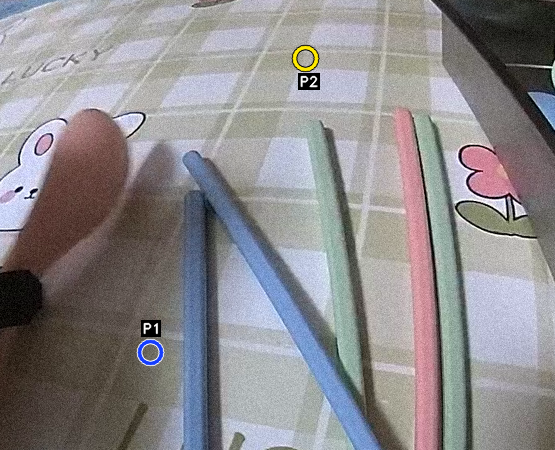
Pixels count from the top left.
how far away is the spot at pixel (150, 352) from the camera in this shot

149 millimeters

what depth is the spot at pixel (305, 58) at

268 millimeters

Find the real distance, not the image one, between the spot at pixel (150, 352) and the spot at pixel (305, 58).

184 millimeters

